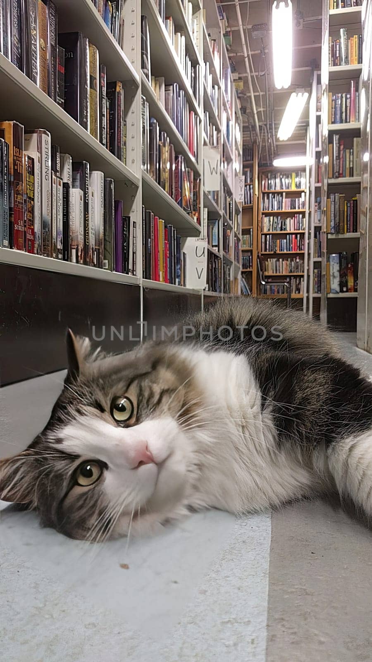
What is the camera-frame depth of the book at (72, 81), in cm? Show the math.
Edge pixels: (77, 32), (84, 128)
Actual size across the view: about 29.2 cm
Size in pixels = sqrt((84 - 77)^2 + (128 - 32)^2) = 96 px
Focal length: about 420 px
Depth = focal length * actual size / size in pixels = 420 * 29.2 / 96 = 127.8 cm
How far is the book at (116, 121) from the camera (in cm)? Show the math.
Edge pixels: (114, 81), (116, 157)
Actual size across the view: about 28.9 cm
Size in pixels = sqrt((116 - 114)^2 + (157 - 81)^2) = 76 px
Depth = focal length * actual size / size in pixels = 420 * 28.9 / 76 = 159.7 cm
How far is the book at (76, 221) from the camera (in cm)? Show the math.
Edge pixels: (76, 188), (76, 263)
Actual size across the view: about 22.8 cm
Size in pixels = 263 - 188 = 75 px
Depth = focal length * actual size / size in pixels = 420 * 22.8 / 75 = 127.7 cm
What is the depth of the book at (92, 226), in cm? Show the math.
Edge pixels: (92, 188), (92, 265)
Actual size across the view: about 25.2 cm
Size in pixels = 265 - 188 = 77 px
Depth = focal length * actual size / size in pixels = 420 * 25.2 / 77 = 137.5 cm
